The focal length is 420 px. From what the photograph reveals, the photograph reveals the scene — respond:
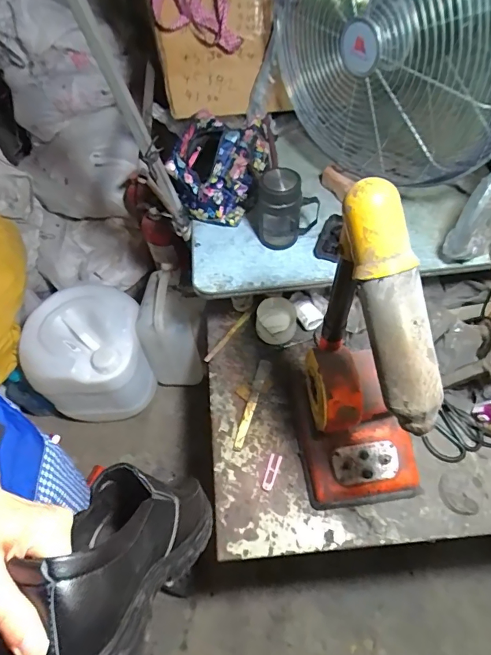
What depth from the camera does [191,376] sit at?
4.178 feet

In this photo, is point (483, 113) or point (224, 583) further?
point (224, 583)

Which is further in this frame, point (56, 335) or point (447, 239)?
point (56, 335)

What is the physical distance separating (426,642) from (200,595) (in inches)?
20.32

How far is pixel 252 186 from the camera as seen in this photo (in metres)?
0.836

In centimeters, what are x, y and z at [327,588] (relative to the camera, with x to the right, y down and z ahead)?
(19.9, 63.2, 101.2)

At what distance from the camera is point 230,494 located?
767 millimetres

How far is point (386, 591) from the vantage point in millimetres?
989

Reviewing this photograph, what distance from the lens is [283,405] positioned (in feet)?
2.809

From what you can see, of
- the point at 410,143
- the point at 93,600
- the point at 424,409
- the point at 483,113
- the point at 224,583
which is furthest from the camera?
the point at 224,583

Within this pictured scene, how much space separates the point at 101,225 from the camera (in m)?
1.462

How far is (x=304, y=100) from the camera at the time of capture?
0.876 m

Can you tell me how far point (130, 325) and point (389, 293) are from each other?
0.825 meters

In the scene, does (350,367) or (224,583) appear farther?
(224,583)

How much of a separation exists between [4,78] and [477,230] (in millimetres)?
1339

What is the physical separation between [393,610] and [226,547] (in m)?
0.524

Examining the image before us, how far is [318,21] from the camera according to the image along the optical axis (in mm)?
671

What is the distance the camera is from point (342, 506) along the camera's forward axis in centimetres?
73.9

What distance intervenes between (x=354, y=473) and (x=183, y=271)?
2.324 feet

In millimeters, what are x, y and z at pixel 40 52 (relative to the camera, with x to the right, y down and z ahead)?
(-533, -715, 1086)

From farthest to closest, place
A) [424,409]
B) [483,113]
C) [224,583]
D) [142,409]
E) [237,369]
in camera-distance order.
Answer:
1. [142,409]
2. [224,583]
3. [237,369]
4. [483,113]
5. [424,409]

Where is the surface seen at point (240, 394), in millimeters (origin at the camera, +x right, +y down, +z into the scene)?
(-11, 139, 872)

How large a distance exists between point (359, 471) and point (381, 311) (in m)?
0.400
